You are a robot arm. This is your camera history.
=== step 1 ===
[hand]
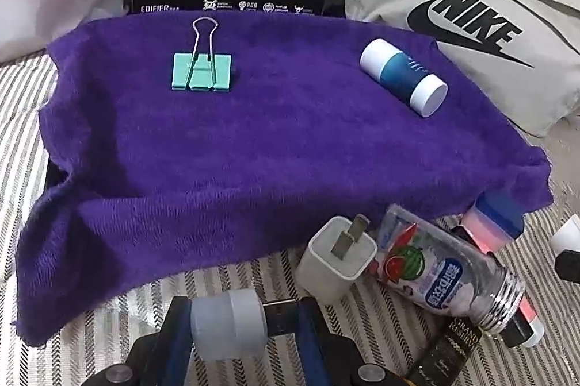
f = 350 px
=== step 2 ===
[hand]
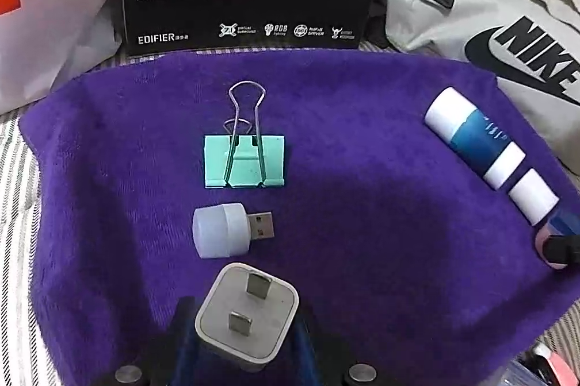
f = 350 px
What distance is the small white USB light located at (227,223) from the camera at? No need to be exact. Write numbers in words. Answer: Fifteen centimetres
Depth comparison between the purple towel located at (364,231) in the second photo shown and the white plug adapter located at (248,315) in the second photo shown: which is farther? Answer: The purple towel
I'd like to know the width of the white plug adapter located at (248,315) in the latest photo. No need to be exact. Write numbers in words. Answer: Three centimetres
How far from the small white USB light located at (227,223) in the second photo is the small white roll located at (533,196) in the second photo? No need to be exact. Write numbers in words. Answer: Twenty-one centimetres
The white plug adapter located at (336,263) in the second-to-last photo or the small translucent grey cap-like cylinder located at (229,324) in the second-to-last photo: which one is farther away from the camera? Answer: The white plug adapter
